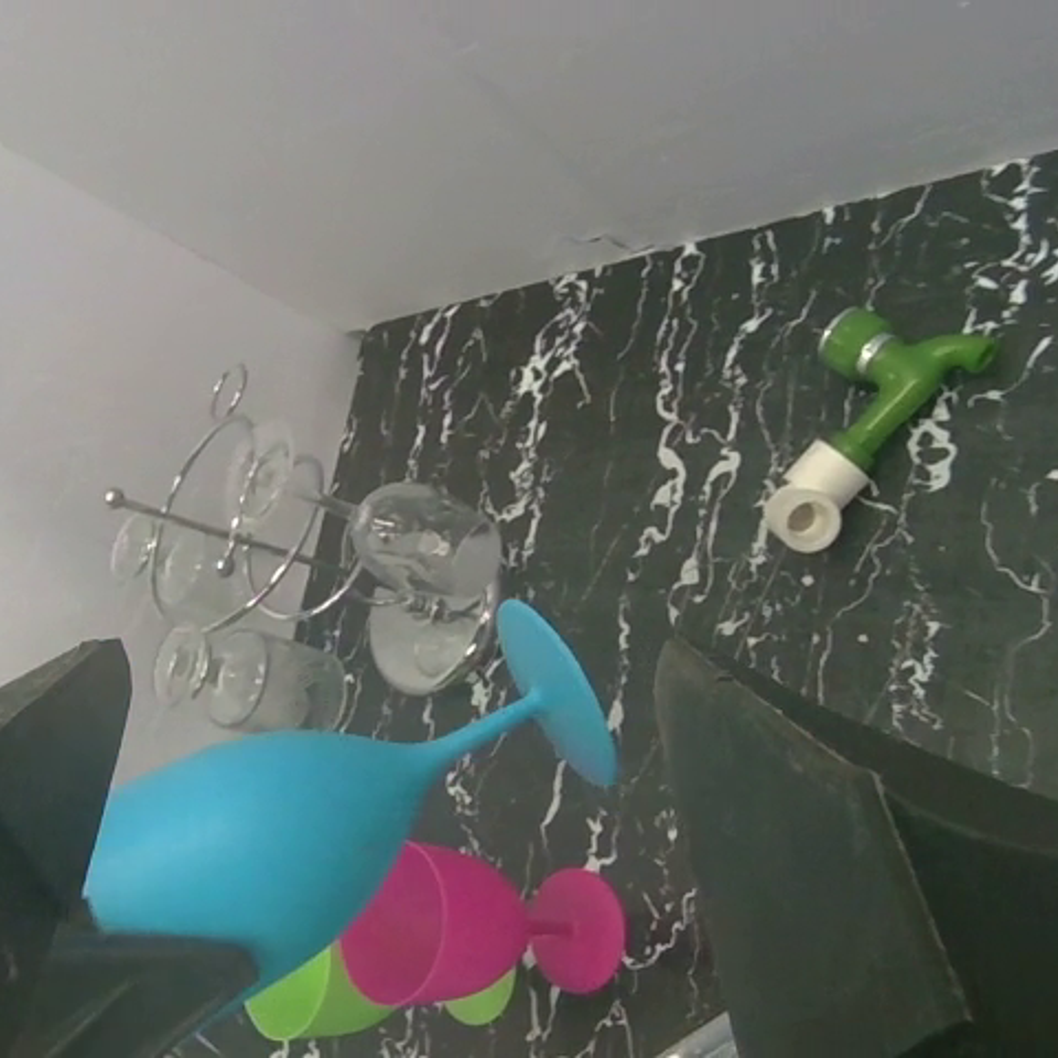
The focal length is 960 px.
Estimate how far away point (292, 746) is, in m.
0.312
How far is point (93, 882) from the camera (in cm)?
28.1
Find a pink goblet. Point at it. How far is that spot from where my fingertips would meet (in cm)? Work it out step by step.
Where the fingertips would meet: at (390, 661), depth ≈ 14.9 cm
Pink goblet: at (444, 953), depth ≈ 47.5 cm
Ahead = object depth − fingertip depth = 47.5 − 14.9 = 32.6 cm
Right of the fingertips ≈ 2.2 cm
Down from the fingertips ≈ 18.7 cm
Straight-line distance = √(ahead² + right² + down²) = √(32.6² + 2.2² + 18.7²) = 37.6 cm
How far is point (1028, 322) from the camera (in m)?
0.516
